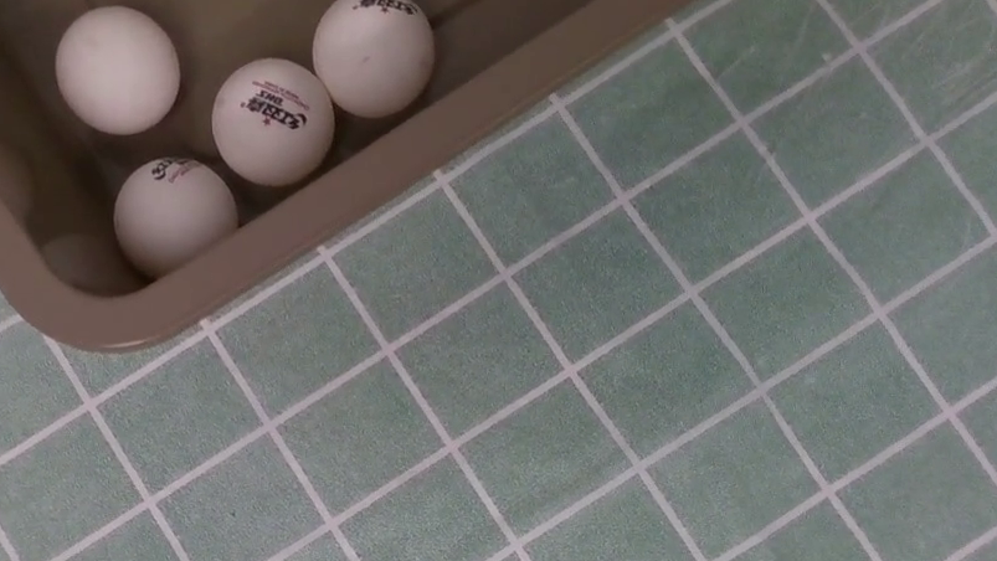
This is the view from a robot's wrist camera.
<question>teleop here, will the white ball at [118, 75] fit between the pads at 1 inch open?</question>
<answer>No.</answer>
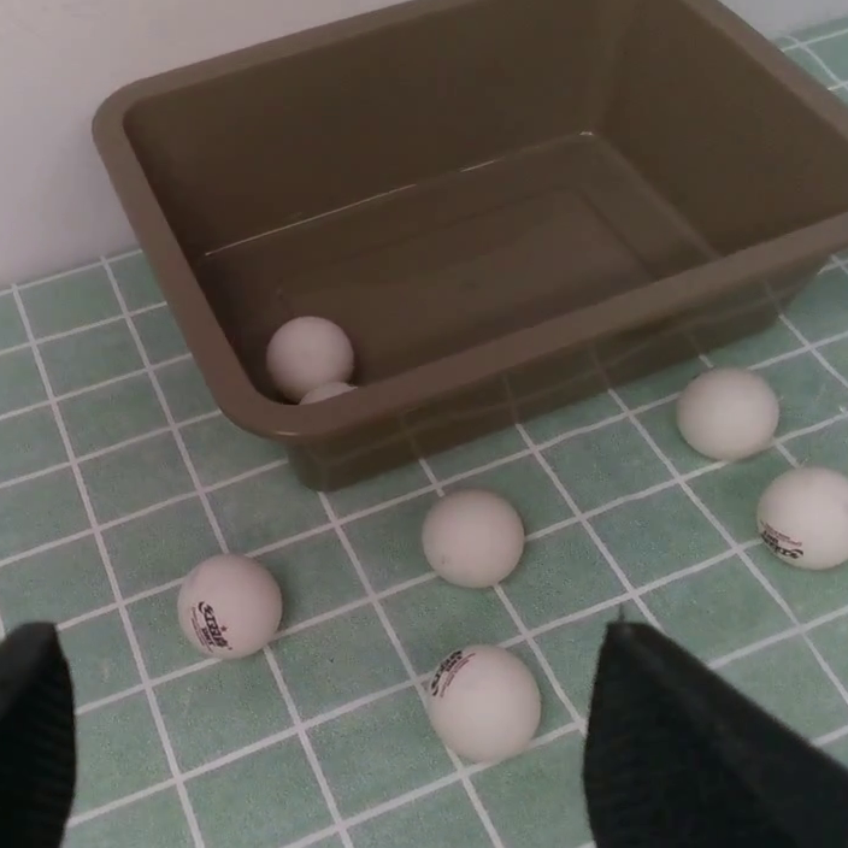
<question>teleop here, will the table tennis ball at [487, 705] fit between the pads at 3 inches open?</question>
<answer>Yes.</answer>
